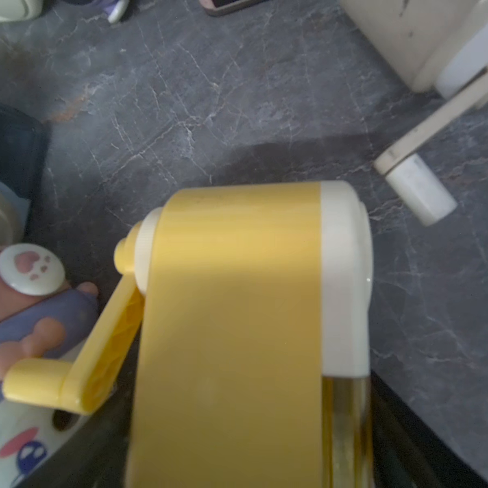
What is the current distance between the fingertips and the yellow sharpener at (234, 317), in cm? Digits only. Answer: 4.1
